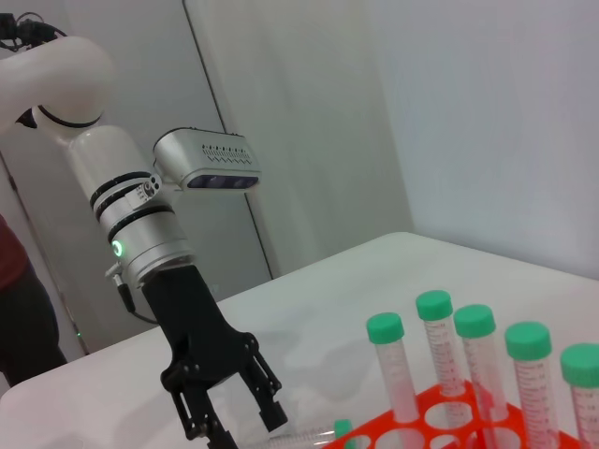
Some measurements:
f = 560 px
depth from camera for the surface at (390, 91) -> Approx. 81.2 centimetres.
The surface at (414, 308) is how far from the camera? -> Approx. 64.3 centimetres.
Checking: how far is the surface at (407, 268) from my camera right now? -> Approx. 76.2 centimetres.
At what distance from the camera does the surface at (285, 95) appear? -> Approx. 146.3 centimetres.
Say which is more distant from the camera: the surface at (460, 158) or the surface at (534, 384). -> The surface at (460, 158).
What is the direct line distance between the surface at (285, 95) and the surface at (414, 308)? -> Approx. 94.2 centimetres.
